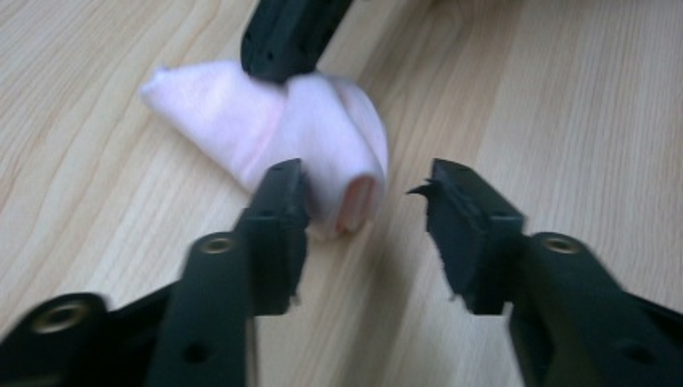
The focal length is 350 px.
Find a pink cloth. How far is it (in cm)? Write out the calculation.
Location: (260, 124)
Edge pixels: (238, 181), (307, 75)
Size in pixels = √((307 - 238)² + (181 - 75)²) = 126 px
Actual size ≈ 4.3 cm
Distance from the camera = focal length × actual size / size in pixels = 350 × 4.3 / 126 = 11.9 cm
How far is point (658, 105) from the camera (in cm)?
14.7
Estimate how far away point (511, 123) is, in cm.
14.6
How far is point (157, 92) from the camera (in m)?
0.121
